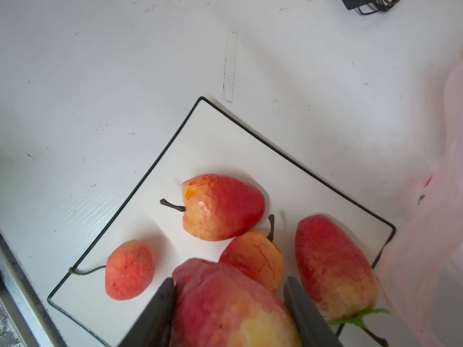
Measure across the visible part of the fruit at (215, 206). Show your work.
Physical span ~ 6.4 cm
Edges: (185, 229), (247, 183)
Apparent span = sqrt((247 - 185)**2 + (229 - 183)**2) = 77 px
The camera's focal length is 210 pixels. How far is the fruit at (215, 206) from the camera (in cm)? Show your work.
Distance = focal length * physical span / apparent span = 210 * 6.4 / 77 = 17.5 cm
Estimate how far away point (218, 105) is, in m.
0.24
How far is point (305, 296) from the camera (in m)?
0.07
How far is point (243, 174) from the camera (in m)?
0.21
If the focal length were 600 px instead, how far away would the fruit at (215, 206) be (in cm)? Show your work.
Distance = focal length * physical span / apparent span = 600 * 6.4 / 77 = 49.9 cm
